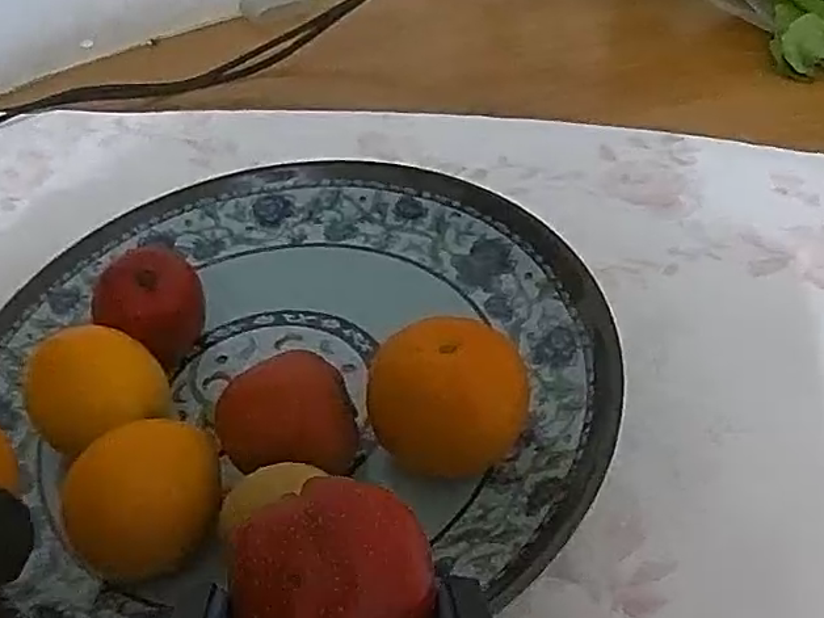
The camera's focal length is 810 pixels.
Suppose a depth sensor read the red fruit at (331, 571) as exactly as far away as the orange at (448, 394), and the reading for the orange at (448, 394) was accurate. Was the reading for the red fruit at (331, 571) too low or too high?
Too high
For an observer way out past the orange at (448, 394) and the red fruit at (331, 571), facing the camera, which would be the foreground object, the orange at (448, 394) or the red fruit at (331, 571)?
The orange
